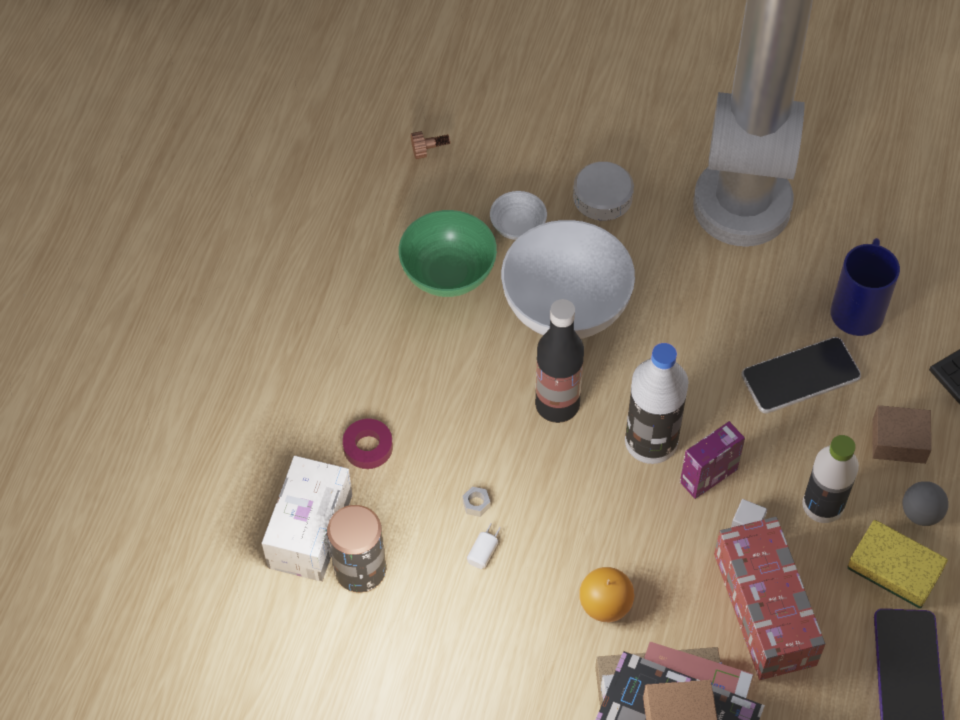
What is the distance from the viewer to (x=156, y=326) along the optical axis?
2.506 meters

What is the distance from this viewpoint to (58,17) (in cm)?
279.8

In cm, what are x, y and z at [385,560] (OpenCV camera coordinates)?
(-11.9, 25.2, 229.1)

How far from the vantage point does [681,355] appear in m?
2.475

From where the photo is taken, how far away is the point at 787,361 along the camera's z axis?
96.80 inches

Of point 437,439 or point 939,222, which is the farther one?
point 939,222

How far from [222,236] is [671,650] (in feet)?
2.940

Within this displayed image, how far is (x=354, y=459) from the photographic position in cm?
237.4

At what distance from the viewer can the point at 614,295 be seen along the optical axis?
8.197 ft

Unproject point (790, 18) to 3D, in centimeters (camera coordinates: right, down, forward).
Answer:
(38.5, -42.3, 226.3)

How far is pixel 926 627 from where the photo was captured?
7.407 feet

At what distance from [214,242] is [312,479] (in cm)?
45.5

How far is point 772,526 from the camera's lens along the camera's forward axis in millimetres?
2262

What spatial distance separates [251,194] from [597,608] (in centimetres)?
81.7

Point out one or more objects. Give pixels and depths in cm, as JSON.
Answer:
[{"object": "bottle", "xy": [559, 366], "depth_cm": 230.1}, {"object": "bowl", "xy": [517, 213], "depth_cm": 259.5}]

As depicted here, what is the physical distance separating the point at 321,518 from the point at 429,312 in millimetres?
382

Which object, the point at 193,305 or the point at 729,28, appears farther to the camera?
the point at 729,28
